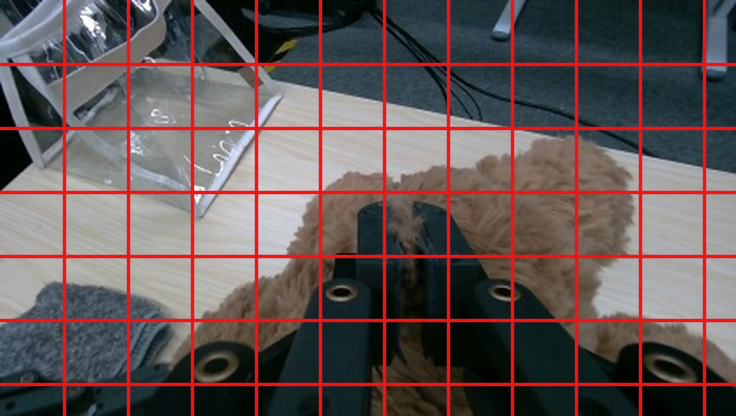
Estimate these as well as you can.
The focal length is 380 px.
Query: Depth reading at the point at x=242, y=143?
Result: 18 inches.
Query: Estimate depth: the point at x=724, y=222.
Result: 14 inches.
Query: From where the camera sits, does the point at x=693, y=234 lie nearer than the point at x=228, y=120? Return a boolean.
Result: True
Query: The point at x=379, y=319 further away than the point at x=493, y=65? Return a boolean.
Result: False
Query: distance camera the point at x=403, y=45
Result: 62 inches.
